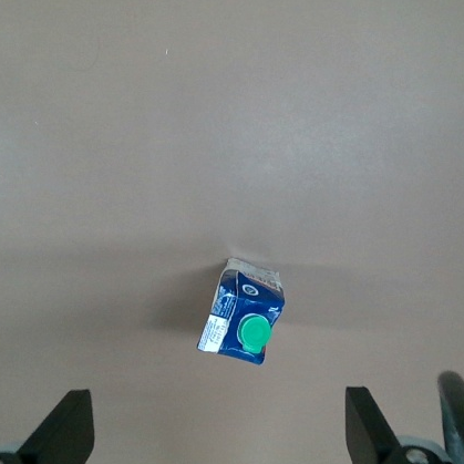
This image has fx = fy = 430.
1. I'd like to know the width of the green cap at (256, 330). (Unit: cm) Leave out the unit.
3.1
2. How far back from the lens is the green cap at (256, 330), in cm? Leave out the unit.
41.5
